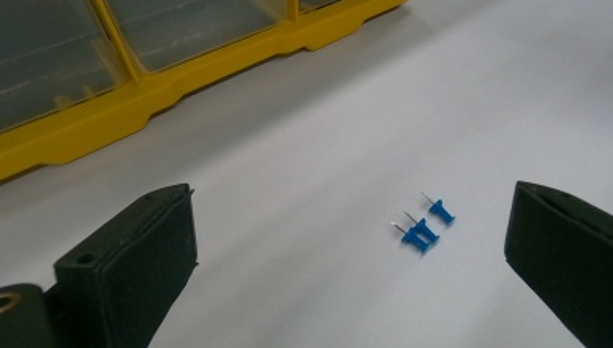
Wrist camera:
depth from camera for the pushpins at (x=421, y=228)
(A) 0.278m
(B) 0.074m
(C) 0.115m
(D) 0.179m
(D) 0.179m
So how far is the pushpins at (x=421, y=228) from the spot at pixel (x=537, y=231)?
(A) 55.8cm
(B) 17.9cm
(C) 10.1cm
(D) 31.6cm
(C) 10.1cm
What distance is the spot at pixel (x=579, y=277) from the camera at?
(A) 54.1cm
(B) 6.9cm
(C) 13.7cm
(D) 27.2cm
(B) 6.9cm
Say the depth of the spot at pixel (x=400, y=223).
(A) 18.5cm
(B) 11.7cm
(A) 18.5cm
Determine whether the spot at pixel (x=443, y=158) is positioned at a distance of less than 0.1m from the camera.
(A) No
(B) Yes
(A) No
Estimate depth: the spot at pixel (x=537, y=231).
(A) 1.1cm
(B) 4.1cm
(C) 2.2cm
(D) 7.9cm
(D) 7.9cm
